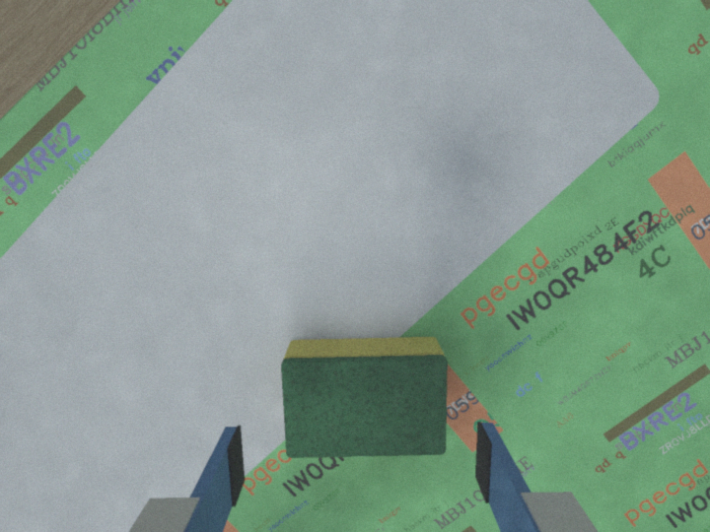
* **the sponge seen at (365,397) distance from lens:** 24.9 centimetres
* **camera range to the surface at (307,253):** 27.0 centimetres
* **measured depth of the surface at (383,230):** 26.7 centimetres
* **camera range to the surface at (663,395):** 28.8 centimetres
